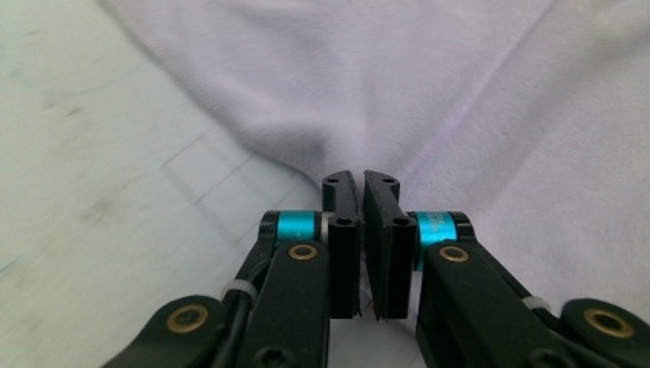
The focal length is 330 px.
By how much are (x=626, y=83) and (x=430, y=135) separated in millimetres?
107

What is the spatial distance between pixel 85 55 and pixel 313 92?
0.387 feet

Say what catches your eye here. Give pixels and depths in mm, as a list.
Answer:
- cloth [430,92]: 155 mm

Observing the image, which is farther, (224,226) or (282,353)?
(224,226)

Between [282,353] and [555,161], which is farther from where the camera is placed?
[555,161]

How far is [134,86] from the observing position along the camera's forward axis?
0.158m

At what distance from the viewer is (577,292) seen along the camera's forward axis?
0.381 ft

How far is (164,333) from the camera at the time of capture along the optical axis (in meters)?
0.053

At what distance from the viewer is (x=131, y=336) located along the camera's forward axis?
0.356ft

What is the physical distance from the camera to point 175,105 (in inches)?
6.01

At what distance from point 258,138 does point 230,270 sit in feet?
0.187

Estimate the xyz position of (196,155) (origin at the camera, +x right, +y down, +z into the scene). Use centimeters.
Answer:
(-5.4, -1.2, 14.0)

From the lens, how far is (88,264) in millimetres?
119

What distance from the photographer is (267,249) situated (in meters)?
0.082

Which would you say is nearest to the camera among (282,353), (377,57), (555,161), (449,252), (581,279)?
(282,353)

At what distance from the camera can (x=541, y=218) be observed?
12.9cm

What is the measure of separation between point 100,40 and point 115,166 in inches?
3.20

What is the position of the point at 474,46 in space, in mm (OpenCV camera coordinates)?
(76, -70, 168)
